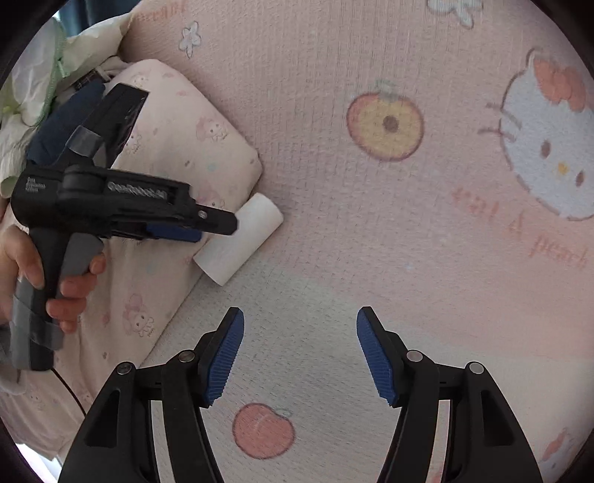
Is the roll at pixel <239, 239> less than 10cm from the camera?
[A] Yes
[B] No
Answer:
B
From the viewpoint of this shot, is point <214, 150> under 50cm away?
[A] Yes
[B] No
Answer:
A
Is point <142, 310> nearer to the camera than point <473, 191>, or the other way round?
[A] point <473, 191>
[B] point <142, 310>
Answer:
A
